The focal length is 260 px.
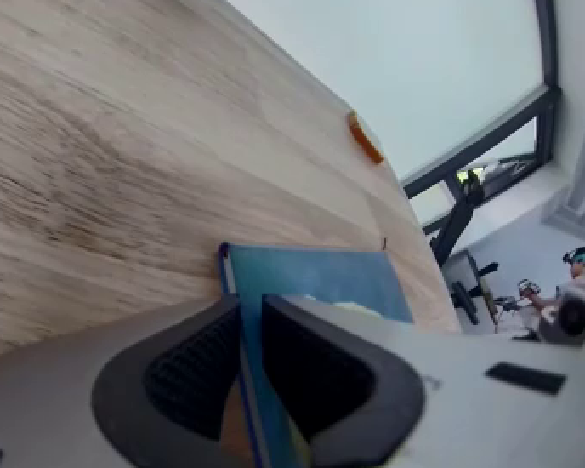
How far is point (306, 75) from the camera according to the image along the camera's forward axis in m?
0.454

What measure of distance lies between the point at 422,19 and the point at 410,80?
28.0 cm

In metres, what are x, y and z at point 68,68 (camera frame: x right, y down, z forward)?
(-0.113, -0.079, 0.081)

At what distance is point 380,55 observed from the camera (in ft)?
2.783

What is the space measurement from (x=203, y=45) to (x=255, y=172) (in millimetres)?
154

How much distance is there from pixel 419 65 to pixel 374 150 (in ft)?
2.602

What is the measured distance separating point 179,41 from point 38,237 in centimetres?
20.2

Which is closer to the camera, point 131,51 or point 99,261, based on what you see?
point 99,261

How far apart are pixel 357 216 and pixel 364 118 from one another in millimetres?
1025

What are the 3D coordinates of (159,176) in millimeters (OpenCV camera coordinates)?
(-64, -26, 110)

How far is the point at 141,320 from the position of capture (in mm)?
82

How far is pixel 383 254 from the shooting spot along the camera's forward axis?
0.257 m

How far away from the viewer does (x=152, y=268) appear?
93mm

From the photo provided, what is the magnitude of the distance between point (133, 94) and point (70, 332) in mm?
123

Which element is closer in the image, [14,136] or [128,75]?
[14,136]

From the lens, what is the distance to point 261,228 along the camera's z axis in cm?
15.5

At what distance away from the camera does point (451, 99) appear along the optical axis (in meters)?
1.121

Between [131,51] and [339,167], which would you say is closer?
[131,51]

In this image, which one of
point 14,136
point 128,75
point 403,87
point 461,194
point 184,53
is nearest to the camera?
point 14,136

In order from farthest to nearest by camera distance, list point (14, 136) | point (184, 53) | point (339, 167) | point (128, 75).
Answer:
point (339, 167), point (184, 53), point (128, 75), point (14, 136)

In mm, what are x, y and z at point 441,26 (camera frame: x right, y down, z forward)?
(644, -777, 766)

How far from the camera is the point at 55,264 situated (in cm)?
6.5

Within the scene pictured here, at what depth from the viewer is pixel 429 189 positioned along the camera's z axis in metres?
1.675
